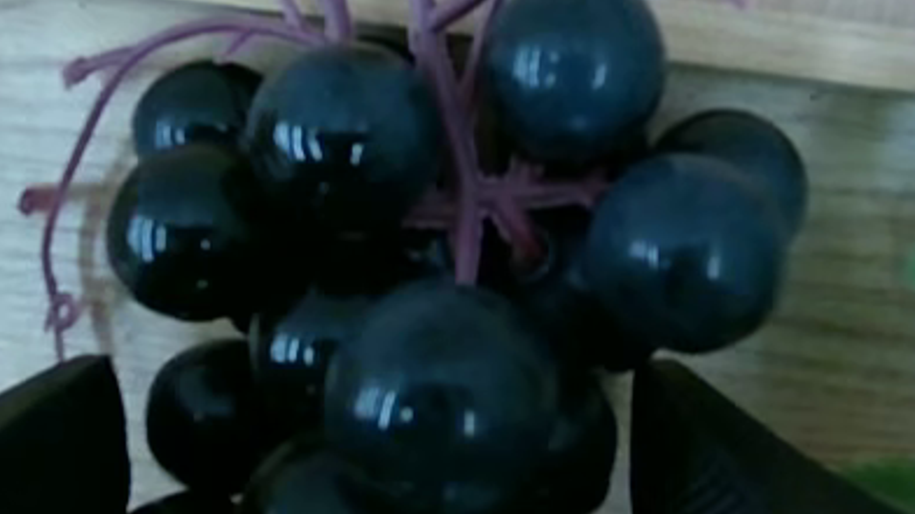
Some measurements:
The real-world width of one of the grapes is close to 2.1 centimetres.
